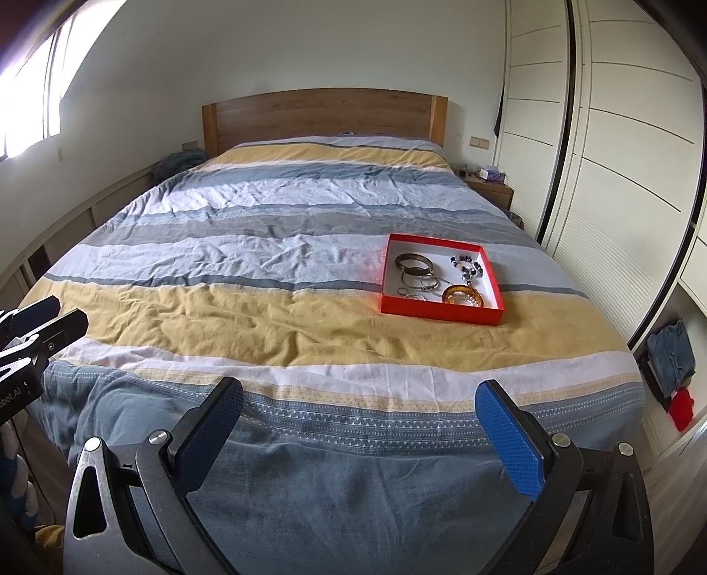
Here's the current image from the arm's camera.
- what is distance of point (176, 323) to the camera
I need it in meters. Number only.
= 0.382
- So is point (264, 184) further from the camera than 0.42 metres, would you say? (yes/no)
= Yes.
- Compute the depth of point (371, 175) in camera coordinates. I need it in meters. Number only.
= 1.156
- what is distance of point (416, 140) to the camera
I need it in meters. Number only.
= 1.600
- Depth of point (414, 241) from the viewer, in meters? Number only.
= 0.569
